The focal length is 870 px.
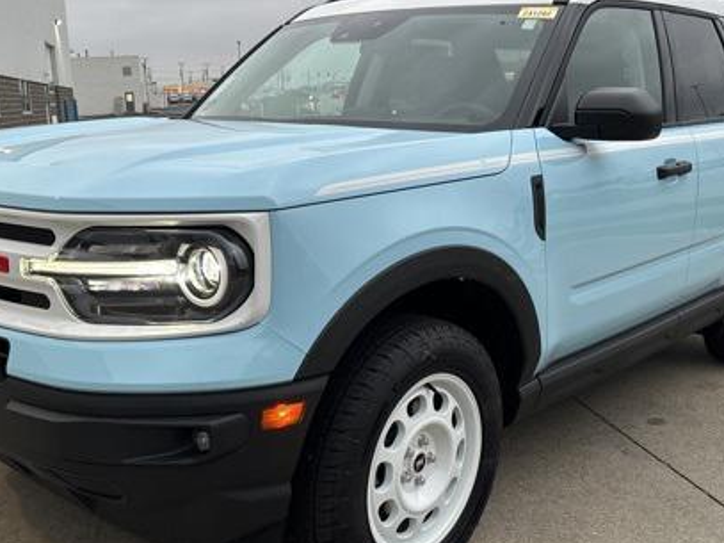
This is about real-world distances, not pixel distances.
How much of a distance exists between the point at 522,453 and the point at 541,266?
3.68 feet

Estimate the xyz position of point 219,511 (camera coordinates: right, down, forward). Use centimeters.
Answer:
(-34, 57, 207)

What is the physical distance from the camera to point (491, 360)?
9.41ft

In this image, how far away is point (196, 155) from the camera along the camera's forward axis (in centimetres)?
224

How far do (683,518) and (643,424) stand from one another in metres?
0.92

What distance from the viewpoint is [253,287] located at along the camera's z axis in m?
2.02

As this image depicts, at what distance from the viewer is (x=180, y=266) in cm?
201

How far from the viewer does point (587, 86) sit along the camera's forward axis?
128 inches

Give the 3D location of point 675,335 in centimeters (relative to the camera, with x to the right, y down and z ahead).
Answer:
(136, 28, 383)

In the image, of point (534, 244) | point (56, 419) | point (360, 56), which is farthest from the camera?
point (360, 56)

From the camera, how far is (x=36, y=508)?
3.11 m

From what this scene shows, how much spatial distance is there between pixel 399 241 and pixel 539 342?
85 cm

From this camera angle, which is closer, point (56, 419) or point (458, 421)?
point (56, 419)

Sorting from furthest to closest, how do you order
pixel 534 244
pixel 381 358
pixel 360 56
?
pixel 360 56 → pixel 534 244 → pixel 381 358

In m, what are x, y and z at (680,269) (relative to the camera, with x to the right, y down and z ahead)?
(1.35, -0.01, 3.75)

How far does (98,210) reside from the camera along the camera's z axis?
1.98 metres

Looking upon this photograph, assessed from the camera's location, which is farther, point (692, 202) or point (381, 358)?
point (692, 202)

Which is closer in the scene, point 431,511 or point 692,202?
point 431,511

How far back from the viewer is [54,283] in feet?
6.75

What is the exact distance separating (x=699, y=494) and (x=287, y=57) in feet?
8.04

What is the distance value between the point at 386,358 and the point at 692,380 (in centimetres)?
282

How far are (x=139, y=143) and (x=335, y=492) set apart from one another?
115 centimetres

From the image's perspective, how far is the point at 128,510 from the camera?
2.06 m
